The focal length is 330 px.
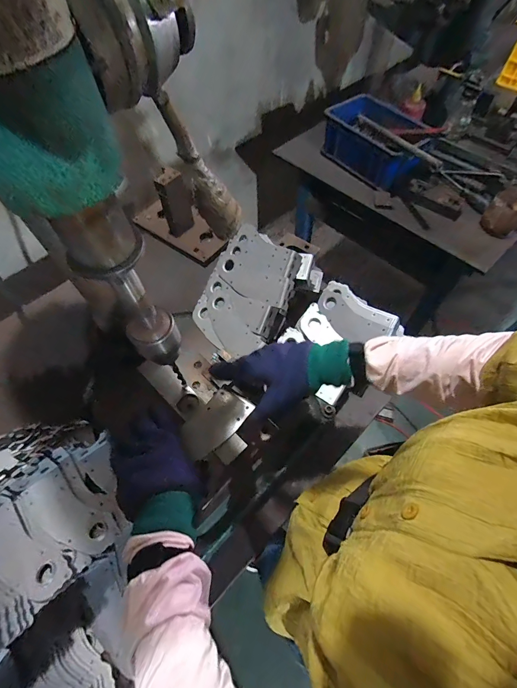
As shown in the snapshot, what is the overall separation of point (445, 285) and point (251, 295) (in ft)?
5.03

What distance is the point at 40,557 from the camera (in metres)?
0.44

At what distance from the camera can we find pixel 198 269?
0.88 m

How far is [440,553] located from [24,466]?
22.86 inches

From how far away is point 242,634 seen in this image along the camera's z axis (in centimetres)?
101.8

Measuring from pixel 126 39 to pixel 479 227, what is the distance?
3.446 feet

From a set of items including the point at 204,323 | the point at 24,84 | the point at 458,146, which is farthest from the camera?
the point at 458,146

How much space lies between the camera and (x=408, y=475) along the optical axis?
267 mm

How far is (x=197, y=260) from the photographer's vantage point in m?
0.89

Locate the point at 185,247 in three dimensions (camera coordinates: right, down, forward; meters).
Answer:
(-0.202, -0.267, 0.907)

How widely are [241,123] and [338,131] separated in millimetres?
600

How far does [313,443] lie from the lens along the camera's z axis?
631mm

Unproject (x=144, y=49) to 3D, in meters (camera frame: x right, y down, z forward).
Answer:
(-0.070, -0.181, 0.201)

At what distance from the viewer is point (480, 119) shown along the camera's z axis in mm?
1020

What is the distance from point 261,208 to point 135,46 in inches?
65.75

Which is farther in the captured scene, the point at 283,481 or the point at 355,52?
the point at 355,52

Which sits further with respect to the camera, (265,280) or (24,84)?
(265,280)

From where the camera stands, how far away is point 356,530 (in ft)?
1.00

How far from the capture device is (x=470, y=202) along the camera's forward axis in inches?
37.85

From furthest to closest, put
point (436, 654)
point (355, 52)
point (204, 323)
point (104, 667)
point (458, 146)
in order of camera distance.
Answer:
point (355, 52) > point (458, 146) > point (204, 323) > point (104, 667) > point (436, 654)

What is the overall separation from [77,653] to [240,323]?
56.5 centimetres

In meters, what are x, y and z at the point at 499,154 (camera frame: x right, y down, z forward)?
(0.718, -0.565, 0.973)

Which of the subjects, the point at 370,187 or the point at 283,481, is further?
the point at 370,187
